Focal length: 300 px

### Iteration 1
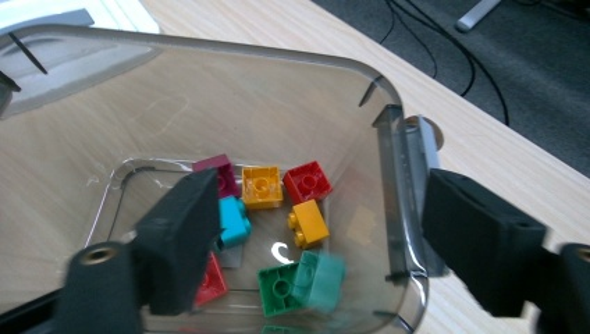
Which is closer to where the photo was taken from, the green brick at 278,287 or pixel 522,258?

pixel 522,258

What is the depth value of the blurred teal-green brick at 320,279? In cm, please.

The camera is 21.1 centimeters from the blurred teal-green brick at 320,279.


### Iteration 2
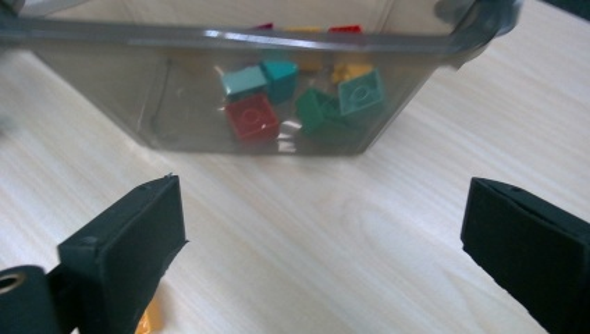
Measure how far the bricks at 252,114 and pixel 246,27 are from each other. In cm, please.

The distance is about 15.8 centimeters.

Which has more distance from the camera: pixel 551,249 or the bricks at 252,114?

My answer is the bricks at 252,114.

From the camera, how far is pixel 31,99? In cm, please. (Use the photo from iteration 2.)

Approximately 25.7 centimeters.

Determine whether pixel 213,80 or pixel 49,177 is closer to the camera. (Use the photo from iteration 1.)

pixel 213,80

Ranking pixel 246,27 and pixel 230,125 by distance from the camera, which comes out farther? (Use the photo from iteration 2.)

It's pixel 246,27.

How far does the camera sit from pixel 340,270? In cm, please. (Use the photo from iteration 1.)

It's roughly 21.6 centimeters from the lens.

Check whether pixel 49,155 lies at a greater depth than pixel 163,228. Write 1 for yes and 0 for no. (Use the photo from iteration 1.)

1

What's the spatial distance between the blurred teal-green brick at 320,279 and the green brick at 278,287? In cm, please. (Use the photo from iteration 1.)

Estimated: 3.3 centimeters.

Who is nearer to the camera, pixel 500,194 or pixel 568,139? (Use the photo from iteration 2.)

That would be pixel 500,194.

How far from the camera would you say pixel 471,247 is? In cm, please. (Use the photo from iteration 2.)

I'd say 9.0 centimeters.

